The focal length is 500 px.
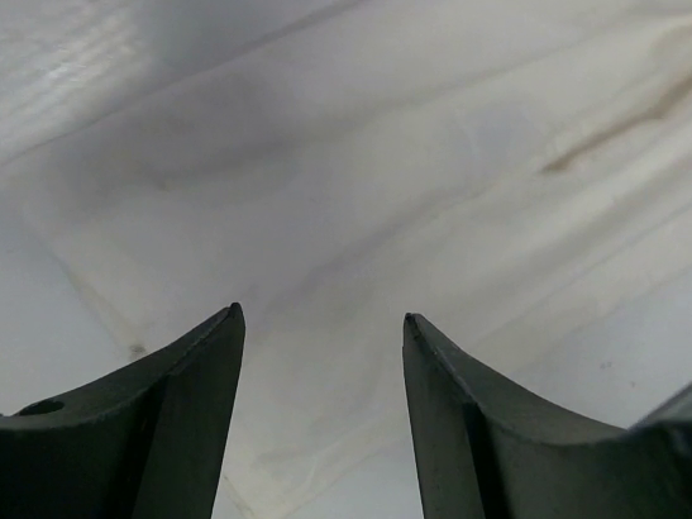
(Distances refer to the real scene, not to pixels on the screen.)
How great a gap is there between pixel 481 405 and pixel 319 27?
0.567ft

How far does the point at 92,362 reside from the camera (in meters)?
0.23

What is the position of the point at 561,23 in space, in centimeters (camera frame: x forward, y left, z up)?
(22.8, -9.9, 10.9)

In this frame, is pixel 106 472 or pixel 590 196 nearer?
pixel 106 472

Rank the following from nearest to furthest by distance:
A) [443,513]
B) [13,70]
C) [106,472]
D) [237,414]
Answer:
[106,472] → [443,513] → [13,70] → [237,414]

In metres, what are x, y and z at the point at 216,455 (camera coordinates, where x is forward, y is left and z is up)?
(0.122, 0.032, -0.049)

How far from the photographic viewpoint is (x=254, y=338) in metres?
0.25

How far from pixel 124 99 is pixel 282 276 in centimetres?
10.2

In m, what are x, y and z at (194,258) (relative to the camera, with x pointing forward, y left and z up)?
(0.223, 0.069, 0.000)

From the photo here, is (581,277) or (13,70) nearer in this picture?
(13,70)

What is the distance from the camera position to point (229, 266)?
229 mm

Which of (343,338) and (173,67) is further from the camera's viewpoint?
(343,338)

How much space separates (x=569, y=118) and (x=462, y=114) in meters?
0.06

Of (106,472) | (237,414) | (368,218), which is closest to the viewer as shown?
(106,472)

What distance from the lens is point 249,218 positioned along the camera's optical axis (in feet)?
0.73

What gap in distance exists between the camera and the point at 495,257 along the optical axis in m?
0.27

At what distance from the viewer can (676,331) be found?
0.36 metres

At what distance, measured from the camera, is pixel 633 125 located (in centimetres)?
26.1

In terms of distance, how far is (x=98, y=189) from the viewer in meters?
0.20

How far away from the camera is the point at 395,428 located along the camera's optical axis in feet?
1.00

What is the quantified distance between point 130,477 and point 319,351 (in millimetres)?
191

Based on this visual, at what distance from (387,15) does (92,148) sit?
0.434 feet

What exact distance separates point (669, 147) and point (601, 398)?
0.19 m
